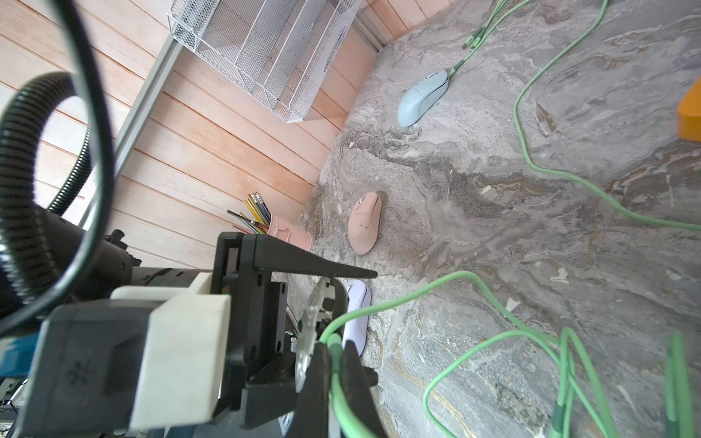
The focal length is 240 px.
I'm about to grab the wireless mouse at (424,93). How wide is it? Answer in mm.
Approximately 48mm.
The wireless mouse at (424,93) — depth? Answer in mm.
Approximately 433mm.
